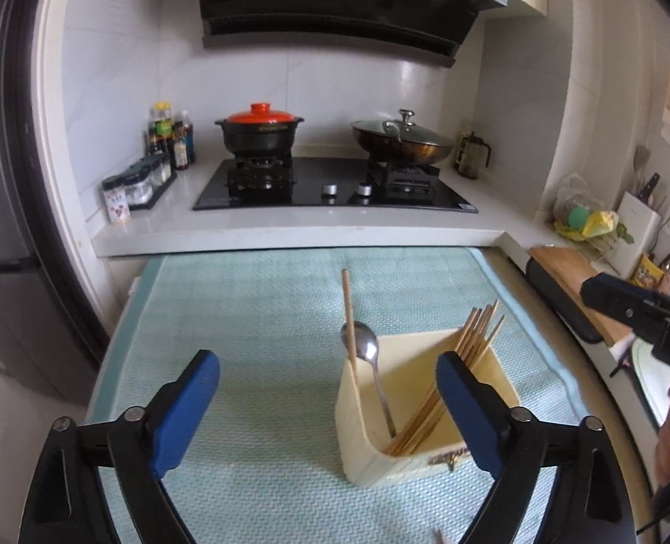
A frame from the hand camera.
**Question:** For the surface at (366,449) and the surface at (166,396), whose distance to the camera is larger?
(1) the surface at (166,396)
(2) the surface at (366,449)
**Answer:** (2)

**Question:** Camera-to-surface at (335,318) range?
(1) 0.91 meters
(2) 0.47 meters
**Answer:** (2)

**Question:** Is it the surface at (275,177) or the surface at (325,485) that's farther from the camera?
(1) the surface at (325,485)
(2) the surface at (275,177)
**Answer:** (2)

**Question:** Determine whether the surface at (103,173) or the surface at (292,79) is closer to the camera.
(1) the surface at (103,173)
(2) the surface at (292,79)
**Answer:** (1)

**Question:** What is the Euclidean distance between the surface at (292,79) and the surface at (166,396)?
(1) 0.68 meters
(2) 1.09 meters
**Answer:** (2)

